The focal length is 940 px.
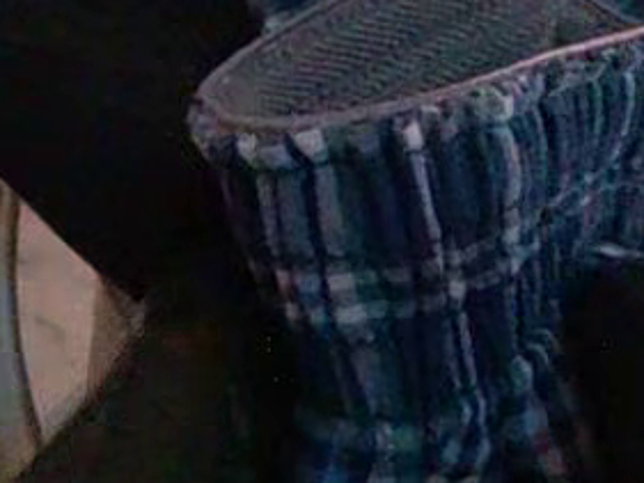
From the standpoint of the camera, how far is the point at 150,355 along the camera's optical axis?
70mm

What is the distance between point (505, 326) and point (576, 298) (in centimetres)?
1.2

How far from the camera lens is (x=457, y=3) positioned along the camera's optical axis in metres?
0.087

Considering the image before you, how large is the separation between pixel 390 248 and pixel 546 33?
35mm

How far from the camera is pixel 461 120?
71 millimetres

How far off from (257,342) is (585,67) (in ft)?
0.119

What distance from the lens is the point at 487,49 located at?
88 mm

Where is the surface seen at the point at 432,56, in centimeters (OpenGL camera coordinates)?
(1.0, 1.7, -8.6)

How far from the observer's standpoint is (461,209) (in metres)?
0.073

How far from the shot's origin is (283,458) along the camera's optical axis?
8.0 cm

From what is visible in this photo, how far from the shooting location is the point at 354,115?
0.069 metres

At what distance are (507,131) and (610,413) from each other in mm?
27

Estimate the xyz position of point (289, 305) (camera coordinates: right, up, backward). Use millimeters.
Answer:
(-2, -5, -76)

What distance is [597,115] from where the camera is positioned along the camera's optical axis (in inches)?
3.17

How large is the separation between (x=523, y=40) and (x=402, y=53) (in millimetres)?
14

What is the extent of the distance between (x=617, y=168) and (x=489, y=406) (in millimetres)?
25

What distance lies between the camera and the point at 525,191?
0.247 ft

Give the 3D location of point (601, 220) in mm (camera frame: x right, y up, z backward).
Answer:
(26, 2, -86)
